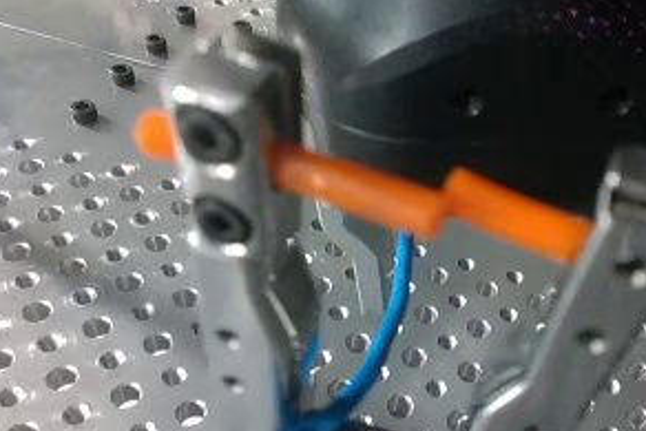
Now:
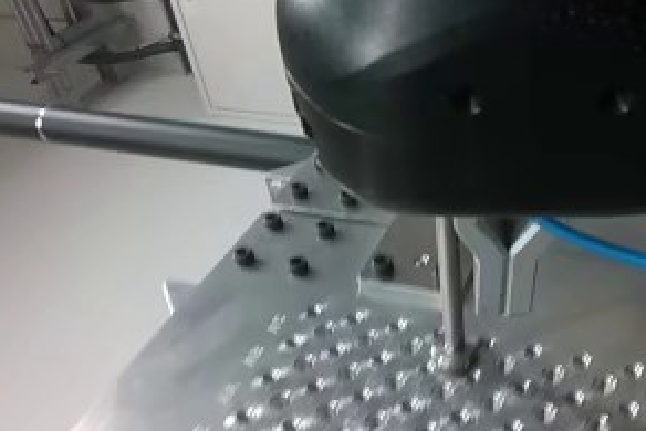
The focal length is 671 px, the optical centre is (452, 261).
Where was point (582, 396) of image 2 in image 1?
out of view
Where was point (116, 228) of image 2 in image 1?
out of view
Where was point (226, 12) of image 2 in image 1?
out of view
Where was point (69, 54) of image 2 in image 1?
out of view
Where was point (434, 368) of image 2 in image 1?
out of view
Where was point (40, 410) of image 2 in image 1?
out of view
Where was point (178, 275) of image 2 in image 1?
out of view
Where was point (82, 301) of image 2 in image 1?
out of view
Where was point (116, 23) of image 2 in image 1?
out of view
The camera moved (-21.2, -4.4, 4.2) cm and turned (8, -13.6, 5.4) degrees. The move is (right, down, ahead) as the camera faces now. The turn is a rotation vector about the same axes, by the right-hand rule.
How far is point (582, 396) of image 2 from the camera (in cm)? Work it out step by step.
Same point in image 1: out of view, so can't triangulate
Depth by eye ≈ 25.9 cm
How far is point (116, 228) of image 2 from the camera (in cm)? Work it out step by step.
Same point in image 1: out of view, so can't triangulate
Depth by eye ≈ 153.2 cm
